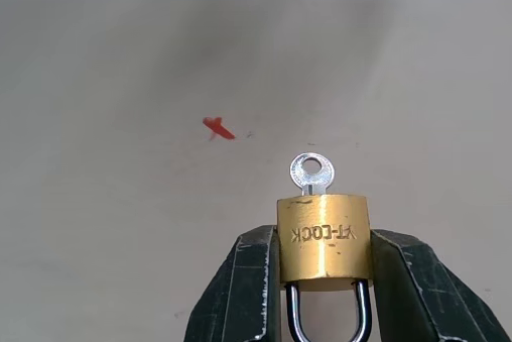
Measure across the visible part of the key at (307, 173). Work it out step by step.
Physical span: about 1.2 cm
Endpoints: (290, 173), (334, 173)
Span in pixels = 334 - 290 = 44 px
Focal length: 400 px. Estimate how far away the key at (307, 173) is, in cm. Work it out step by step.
Distance = focal length * physical span / span in pixels = 400 * 1.2 / 44 = 10.9 cm
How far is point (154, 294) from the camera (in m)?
0.125
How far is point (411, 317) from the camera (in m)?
0.070
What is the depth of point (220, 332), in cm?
6.4
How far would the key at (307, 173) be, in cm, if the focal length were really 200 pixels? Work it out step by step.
Distance = focal length * physical span / span in pixels = 200 * 1.2 / 44 = 5.5 cm
